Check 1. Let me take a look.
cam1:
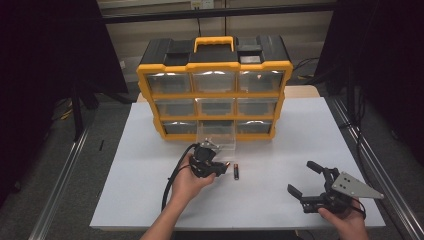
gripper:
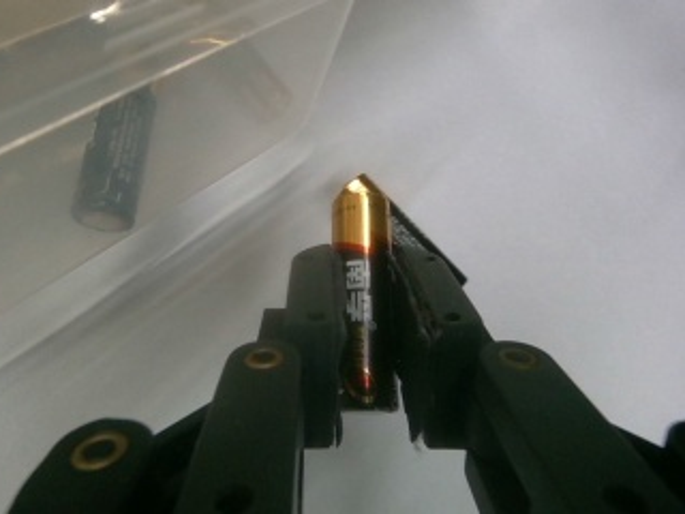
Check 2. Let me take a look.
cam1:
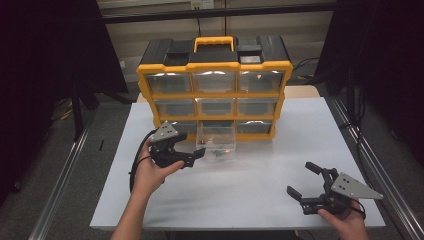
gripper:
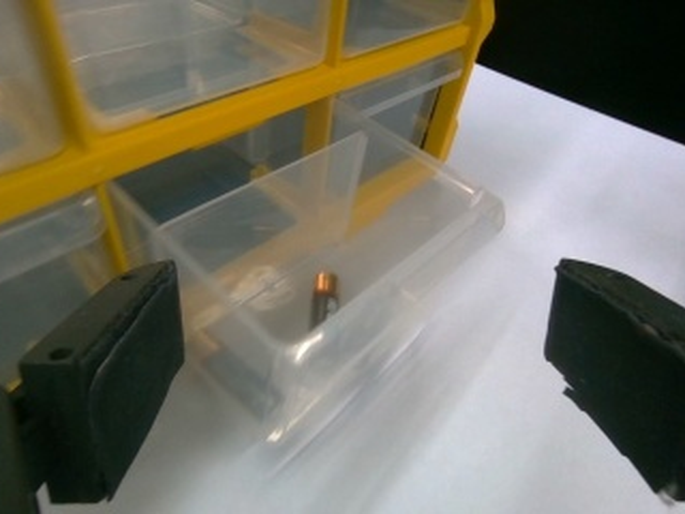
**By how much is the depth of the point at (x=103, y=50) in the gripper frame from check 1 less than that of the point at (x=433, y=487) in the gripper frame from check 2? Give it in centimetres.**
5.2

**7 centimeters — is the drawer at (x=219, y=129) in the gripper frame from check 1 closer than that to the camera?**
No.

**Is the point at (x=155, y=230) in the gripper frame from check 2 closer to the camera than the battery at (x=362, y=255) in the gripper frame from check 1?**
No.

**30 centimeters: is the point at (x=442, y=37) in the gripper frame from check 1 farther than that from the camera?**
No.

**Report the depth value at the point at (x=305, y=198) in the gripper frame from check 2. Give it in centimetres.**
22.6

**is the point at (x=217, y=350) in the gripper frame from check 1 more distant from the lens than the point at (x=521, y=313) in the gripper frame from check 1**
No.

